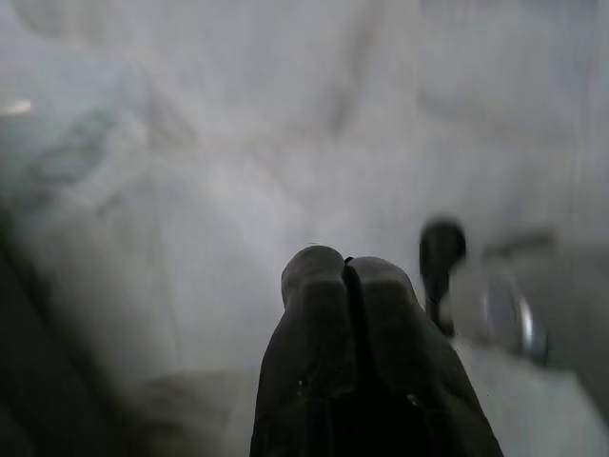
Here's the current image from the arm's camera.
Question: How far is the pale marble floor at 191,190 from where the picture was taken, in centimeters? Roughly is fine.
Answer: 67 cm.

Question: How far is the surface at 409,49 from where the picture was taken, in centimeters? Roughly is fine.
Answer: 59 cm.

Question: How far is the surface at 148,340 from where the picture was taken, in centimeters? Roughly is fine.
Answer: 81 cm.

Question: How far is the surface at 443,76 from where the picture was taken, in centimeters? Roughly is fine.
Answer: 59 cm.

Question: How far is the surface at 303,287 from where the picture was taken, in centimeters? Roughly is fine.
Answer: 7 cm.

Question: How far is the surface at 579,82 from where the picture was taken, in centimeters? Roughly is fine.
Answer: 57 cm.

